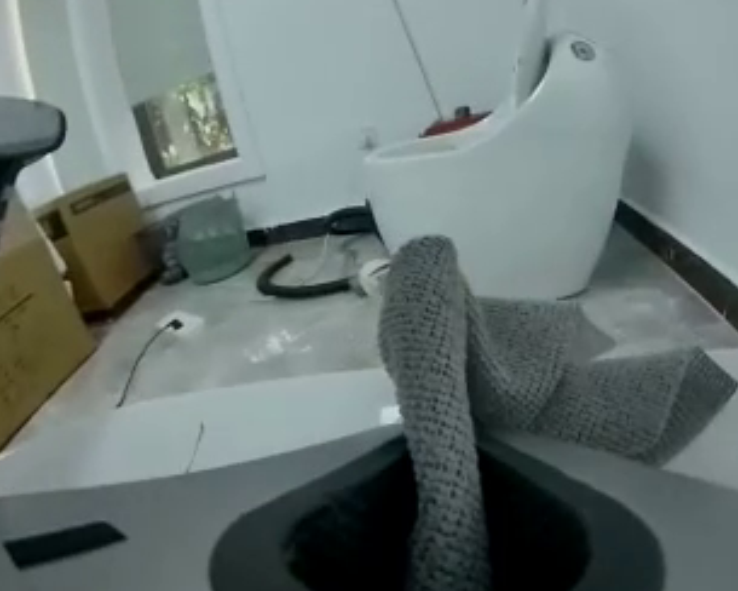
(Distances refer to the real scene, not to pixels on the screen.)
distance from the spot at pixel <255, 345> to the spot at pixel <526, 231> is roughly 83.7 centimetres
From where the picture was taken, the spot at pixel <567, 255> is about 77.4 centimetres away.
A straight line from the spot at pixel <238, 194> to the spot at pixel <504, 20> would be 154.8 centimetres long.
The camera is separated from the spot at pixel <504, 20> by 118.5 centimetres.
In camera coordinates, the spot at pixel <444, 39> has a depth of 129.8 centimetres.
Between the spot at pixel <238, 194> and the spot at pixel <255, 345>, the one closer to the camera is the spot at pixel <255, 345>.
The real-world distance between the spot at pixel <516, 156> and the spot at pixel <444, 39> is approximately 101.3 centimetres.
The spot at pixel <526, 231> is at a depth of 75.5 centimetres.
